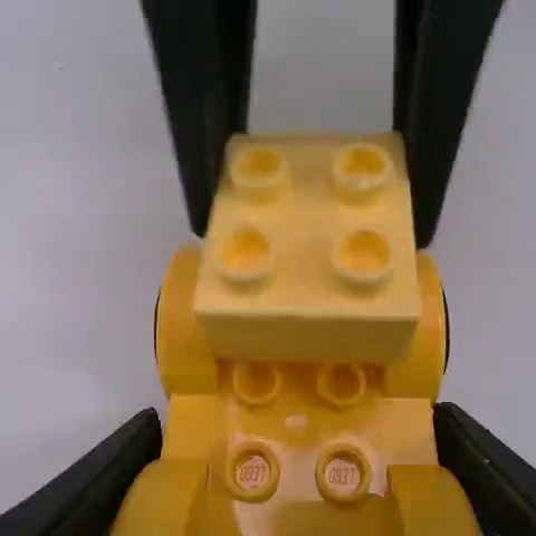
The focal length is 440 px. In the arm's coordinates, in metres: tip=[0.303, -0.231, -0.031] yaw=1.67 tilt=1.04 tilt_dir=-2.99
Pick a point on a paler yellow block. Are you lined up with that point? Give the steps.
Paler yellow block: at (307, 239)
Where the gripper would land if it went straight down: (297, 430)
Gap right in the image ≈ 0.005 m
Gap up in the image ≈ 0.020 m
Image right, in the arm's axes = (cos(yaw), sin(yaw)) = (cos(1.67), sin(1.67)) = (-0.099, 0.995)
Image up, in the arm's axes = (-sin(yaw), cos(yaw)) = (-0.995, -0.099)
Move = gap right × image right + gap up × image up = 0.005 × (-0.099, 0.995) + 0.020 × (-0.995, -0.099) = (-0.020, 0.003) m
Target = tip + move = (0.303, -0.231) + (-0.020, 0.003) = (0.283, -0.228) m
Length of the move = √((-0.020)² + 0.003²) = 0.02022 m
Lined up (within 0.02 m)? 0.02022 ≥ 0.02, so no
